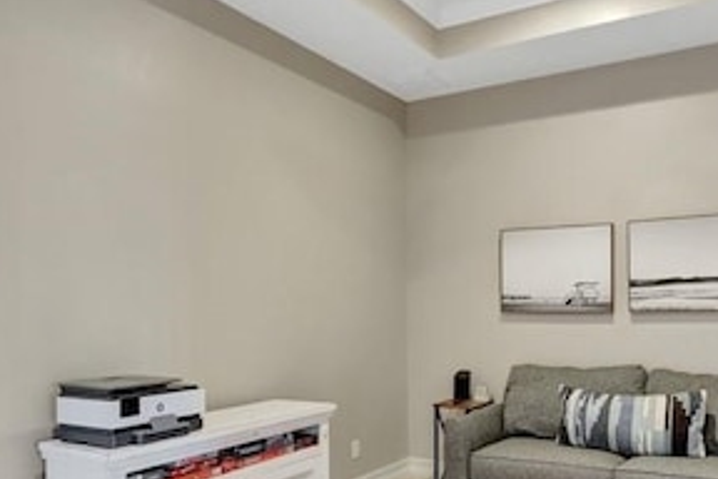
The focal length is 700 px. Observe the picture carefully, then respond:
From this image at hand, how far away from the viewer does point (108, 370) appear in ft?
9.98

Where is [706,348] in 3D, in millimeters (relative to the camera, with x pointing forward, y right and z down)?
(3828, 2004, 623)

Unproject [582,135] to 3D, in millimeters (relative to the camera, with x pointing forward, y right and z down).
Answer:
(4413, 1419, -643)

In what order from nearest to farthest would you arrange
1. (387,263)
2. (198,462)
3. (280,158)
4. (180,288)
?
1. (198,462)
2. (180,288)
3. (280,158)
4. (387,263)

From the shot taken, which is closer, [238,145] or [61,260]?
[61,260]

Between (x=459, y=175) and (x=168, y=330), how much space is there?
240cm

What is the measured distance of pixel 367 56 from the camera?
4.37 metres

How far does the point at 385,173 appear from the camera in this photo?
4.94 meters

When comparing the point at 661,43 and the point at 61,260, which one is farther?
the point at 661,43

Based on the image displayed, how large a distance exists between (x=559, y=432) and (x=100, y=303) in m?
2.47

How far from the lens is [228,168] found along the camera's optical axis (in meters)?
3.72

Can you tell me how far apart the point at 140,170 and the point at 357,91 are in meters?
1.87

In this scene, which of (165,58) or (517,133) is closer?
(165,58)

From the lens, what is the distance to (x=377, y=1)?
3899 millimetres

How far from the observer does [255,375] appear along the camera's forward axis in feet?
12.4

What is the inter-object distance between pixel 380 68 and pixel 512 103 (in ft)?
2.99

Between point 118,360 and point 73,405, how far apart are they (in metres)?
0.41

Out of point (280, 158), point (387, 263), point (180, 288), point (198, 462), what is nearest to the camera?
point (198, 462)

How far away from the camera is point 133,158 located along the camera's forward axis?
3250 mm

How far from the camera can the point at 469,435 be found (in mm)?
3784

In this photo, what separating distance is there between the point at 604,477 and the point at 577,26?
2407 millimetres

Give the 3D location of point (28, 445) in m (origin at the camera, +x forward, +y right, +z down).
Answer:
(2.73, -1.24, 0.79)

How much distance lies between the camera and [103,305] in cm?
306
